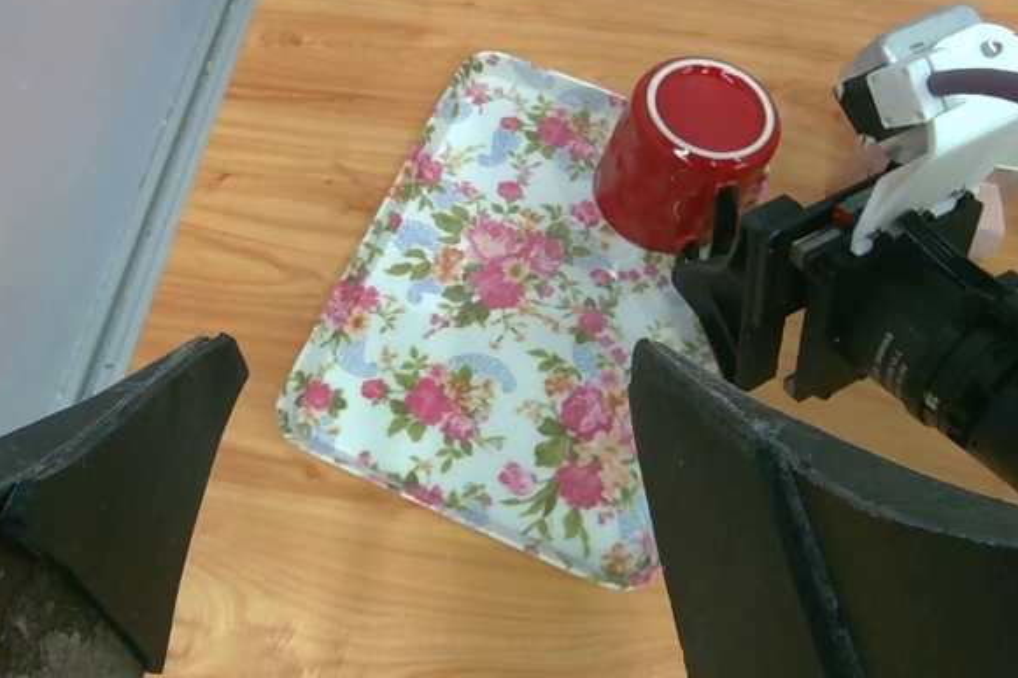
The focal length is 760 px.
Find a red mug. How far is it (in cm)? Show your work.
Position in the image: (694, 142)
Endpoints: (644, 247), (732, 64)
Size in the image = √((732 − 644)² + (247 − 64)²) = 203 px
Actual size ≈ 11.4 cm
Depth = focal length × actual size ÷ size in the image = 760 × 11.4 ÷ 203 = 42.7 cm
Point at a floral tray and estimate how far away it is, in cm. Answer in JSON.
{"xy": [452, 396], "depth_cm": 41.9}
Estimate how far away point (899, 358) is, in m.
0.273
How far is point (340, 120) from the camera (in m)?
0.508
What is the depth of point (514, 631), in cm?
36.8
